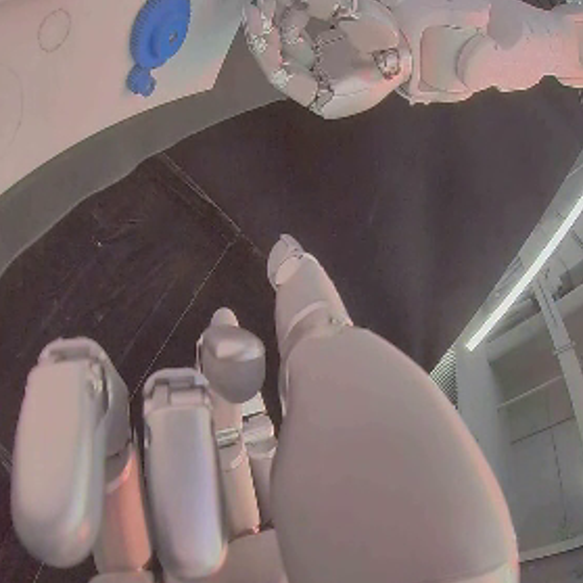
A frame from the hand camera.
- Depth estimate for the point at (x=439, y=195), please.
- 88.7 cm
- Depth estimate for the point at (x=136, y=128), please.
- 26.5 cm
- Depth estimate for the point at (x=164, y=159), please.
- 85.7 cm
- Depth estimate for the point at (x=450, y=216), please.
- 92.1 cm
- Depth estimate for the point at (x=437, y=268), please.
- 100.7 cm
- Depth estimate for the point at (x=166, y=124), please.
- 31.2 cm
